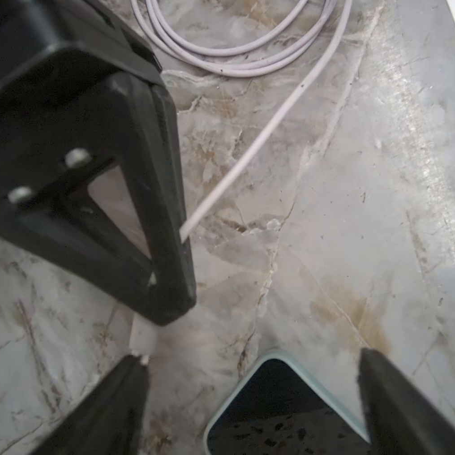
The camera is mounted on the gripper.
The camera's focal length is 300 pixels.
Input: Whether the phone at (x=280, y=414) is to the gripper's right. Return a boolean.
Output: true
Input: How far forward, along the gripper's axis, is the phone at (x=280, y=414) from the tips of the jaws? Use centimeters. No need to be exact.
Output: 4cm
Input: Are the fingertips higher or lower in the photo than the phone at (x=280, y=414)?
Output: higher
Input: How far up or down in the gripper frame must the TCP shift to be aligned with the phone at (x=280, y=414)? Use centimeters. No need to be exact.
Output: down: 9cm
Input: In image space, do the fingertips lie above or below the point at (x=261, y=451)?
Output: above
